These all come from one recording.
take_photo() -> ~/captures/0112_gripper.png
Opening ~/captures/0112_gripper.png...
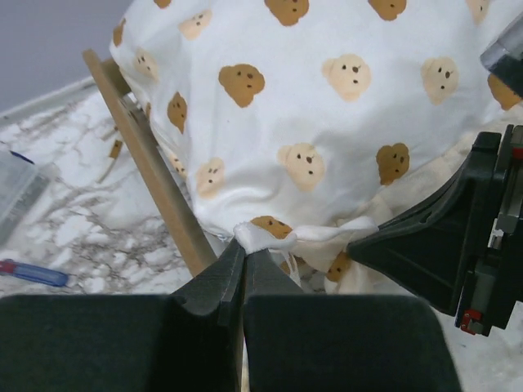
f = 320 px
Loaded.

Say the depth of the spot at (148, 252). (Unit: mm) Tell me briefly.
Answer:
The spot at (148, 252) sits about 433 millimetres away.
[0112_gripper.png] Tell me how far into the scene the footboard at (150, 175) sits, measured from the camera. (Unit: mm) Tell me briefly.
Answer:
Its depth is about 301 millimetres.
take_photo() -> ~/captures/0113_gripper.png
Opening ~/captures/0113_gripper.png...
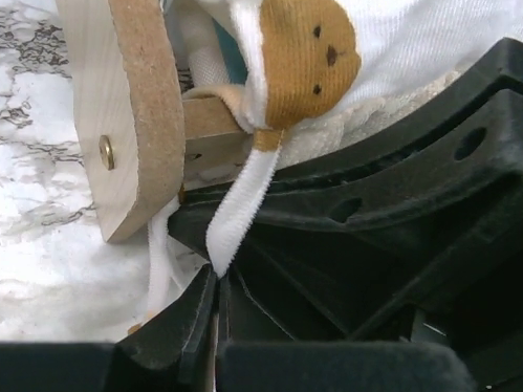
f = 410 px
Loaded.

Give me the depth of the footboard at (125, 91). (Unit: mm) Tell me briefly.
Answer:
It's 102 millimetres away.
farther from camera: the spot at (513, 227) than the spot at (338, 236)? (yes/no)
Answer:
no
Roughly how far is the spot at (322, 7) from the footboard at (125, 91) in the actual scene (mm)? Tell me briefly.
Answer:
My estimate is 58 millimetres.
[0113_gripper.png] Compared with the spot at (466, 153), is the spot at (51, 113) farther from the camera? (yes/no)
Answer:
yes
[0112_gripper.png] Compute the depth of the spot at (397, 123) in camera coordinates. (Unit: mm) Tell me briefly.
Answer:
Its depth is about 255 millimetres.
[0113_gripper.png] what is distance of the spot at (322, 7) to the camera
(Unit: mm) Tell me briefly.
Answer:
115 millimetres.
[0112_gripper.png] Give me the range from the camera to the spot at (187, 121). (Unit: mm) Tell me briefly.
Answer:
Roughly 285 millimetres.
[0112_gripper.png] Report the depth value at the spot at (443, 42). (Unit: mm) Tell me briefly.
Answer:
The depth is 265 millimetres.
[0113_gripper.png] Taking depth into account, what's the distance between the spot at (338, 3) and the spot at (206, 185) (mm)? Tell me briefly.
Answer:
~82 millimetres
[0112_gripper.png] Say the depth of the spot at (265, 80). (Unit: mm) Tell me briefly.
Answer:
I'd estimate 256 millimetres.
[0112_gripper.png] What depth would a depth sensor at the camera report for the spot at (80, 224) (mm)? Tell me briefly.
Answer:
It's roughly 466 millimetres from the lens.
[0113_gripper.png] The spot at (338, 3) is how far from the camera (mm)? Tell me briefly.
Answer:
It's about 118 millimetres away.
